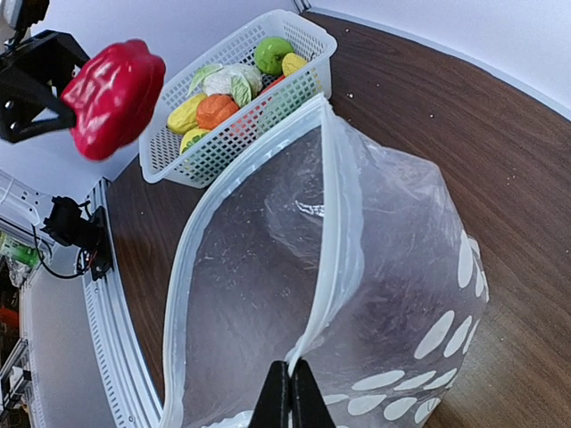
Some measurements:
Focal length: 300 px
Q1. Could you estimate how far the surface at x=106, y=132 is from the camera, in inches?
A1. 6.6 inches

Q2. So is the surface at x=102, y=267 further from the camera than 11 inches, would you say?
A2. yes

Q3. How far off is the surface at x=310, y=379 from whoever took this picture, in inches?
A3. 3.0 inches

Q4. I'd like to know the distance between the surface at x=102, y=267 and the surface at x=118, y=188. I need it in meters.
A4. 0.213 meters

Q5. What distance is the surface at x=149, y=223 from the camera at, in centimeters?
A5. 53.6 centimeters

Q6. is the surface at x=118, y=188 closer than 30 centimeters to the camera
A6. no

